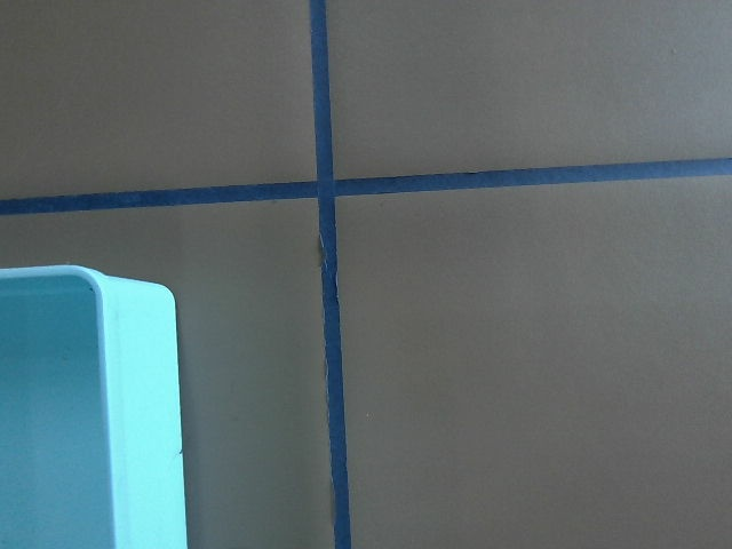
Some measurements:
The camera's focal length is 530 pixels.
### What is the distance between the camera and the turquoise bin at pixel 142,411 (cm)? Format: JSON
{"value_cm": 25.3}

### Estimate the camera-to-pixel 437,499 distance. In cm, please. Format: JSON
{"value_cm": 32.5}

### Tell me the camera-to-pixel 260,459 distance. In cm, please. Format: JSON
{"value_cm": 32.7}

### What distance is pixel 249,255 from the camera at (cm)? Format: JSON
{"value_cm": 32.8}

